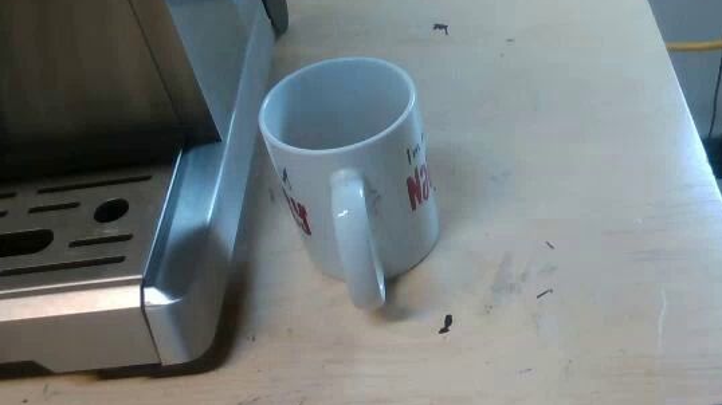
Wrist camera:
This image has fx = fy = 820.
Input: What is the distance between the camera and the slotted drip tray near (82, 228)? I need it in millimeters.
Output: 438 mm
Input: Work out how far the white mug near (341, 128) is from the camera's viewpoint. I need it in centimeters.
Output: 46.7 cm
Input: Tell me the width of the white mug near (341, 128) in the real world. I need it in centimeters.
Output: 7.6 cm
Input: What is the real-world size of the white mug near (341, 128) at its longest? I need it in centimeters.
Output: 12.3 cm
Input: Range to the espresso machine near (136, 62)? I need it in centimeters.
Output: 44.5 cm
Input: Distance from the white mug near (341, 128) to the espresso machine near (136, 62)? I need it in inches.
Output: 4.5 in
